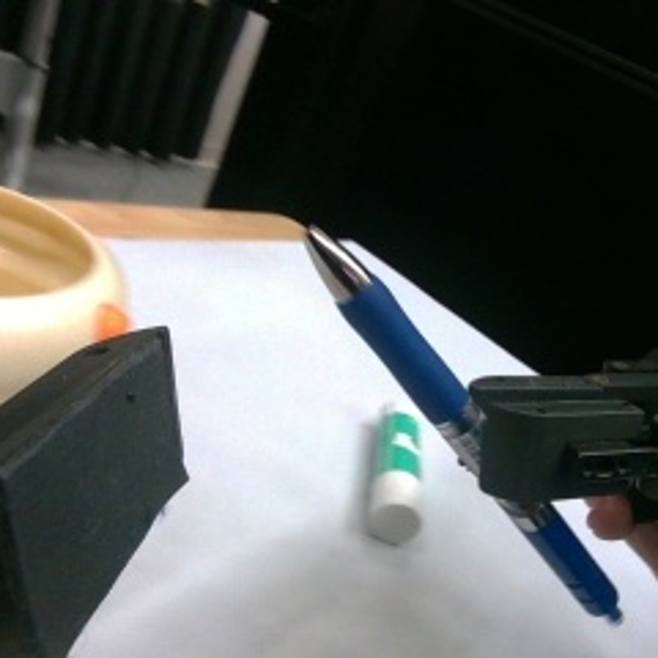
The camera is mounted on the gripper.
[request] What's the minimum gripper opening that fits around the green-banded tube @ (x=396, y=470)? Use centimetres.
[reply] 2.7
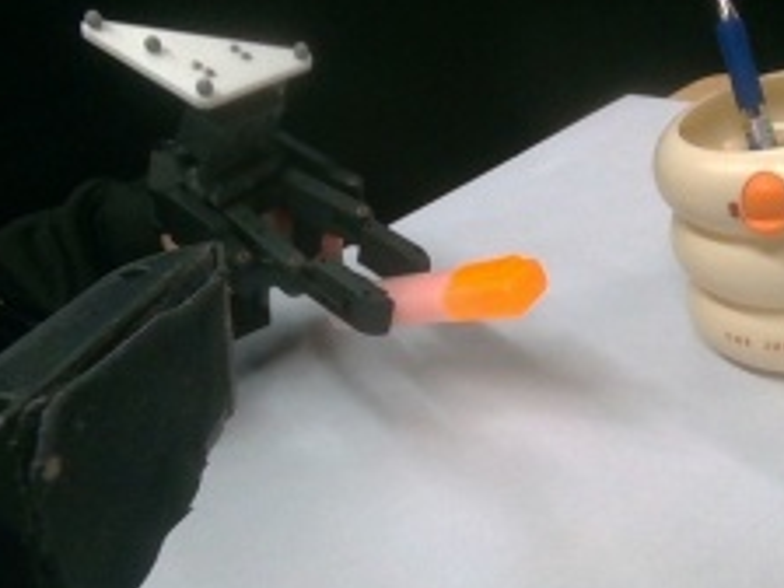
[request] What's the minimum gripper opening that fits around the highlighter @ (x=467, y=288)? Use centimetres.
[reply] 2.3
